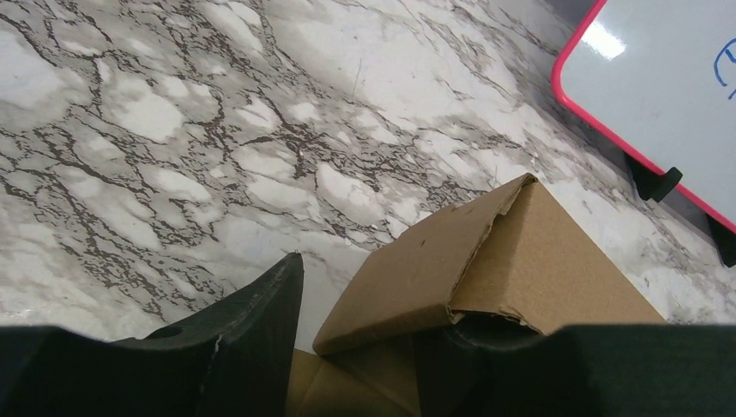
The depth of the spot at pixel (423, 133) is 8.9 inches.
As far as I can tell, the spot at pixel (468, 320) is 3.2 inches from the camera.
Seen from the camera, the spot at pixel (45, 182) lies at a depth of 4.8 inches.
In the depth comparison of the spot at pixel (128, 335) and the spot at pixel (267, 337), the closer one is the spot at pixel (267, 337).
Measured in 3D, the distance from the spot at pixel (128, 335) to the spot at pixel (630, 99) is 14.4 inches.
The spot at pixel (423, 133) and the spot at pixel (267, 337) sit about 6.5 inches from each other.
The Euclidean distance from the spot at pixel (45, 182) to the spot at pixel (468, 320) measures 5.5 inches.
Of the spot at pixel (630, 99) and the spot at pixel (643, 302), the one nearer the lens is the spot at pixel (643, 302).
